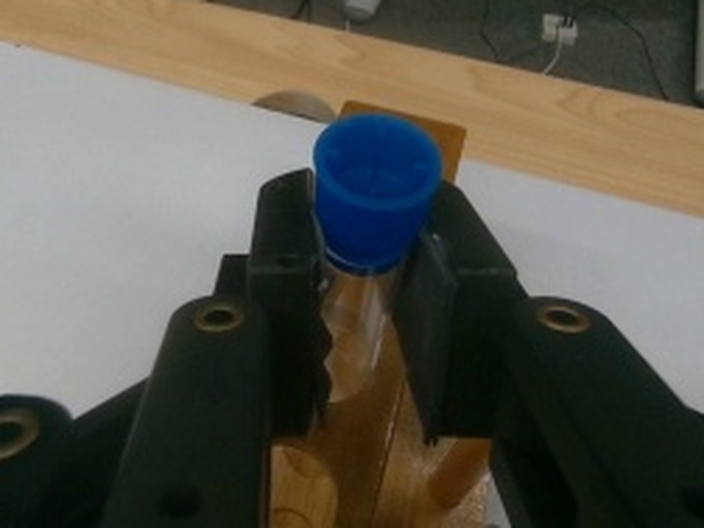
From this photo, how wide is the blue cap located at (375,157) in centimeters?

About 1.5 centimetres

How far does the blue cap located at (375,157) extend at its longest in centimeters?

About 2.2 centimetres

